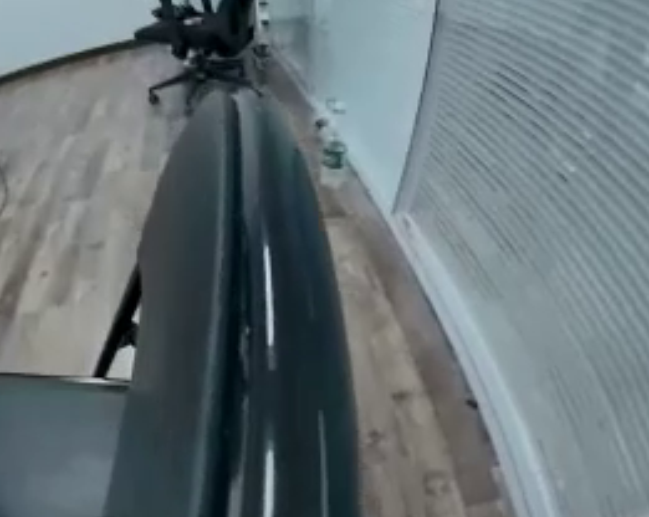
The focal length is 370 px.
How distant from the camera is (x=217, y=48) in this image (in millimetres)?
2069

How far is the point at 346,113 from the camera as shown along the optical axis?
181.6 centimetres

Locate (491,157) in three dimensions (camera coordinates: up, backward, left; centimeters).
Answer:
(24.8, -96.3, -40.7)

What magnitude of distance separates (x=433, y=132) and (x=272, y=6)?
8.080ft

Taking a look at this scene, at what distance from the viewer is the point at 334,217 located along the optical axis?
148.6cm

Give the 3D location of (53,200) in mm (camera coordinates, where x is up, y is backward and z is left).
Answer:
(339, -1482, 1222)

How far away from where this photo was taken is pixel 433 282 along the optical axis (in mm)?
1230

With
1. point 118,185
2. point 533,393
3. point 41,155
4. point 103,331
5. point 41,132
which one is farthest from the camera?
point 41,132

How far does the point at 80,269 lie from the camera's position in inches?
45.21

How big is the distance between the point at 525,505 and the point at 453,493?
17.1 centimetres

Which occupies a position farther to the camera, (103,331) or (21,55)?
(21,55)

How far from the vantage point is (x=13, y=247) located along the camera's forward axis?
1.223 m

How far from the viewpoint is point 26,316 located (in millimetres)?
967

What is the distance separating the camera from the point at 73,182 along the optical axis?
1.597 meters

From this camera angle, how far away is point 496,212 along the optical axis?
3.182 feet

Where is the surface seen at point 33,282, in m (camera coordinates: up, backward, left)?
(-0.039, -1.087, 1.022)

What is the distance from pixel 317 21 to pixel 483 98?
140.7cm

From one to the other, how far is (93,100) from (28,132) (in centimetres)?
56.8

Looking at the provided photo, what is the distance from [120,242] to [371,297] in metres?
0.907

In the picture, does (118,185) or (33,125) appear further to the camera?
(33,125)

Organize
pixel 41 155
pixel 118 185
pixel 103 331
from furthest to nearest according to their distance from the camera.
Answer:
pixel 41 155 → pixel 118 185 → pixel 103 331

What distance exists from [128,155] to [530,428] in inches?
78.25

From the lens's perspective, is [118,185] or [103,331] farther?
[118,185]
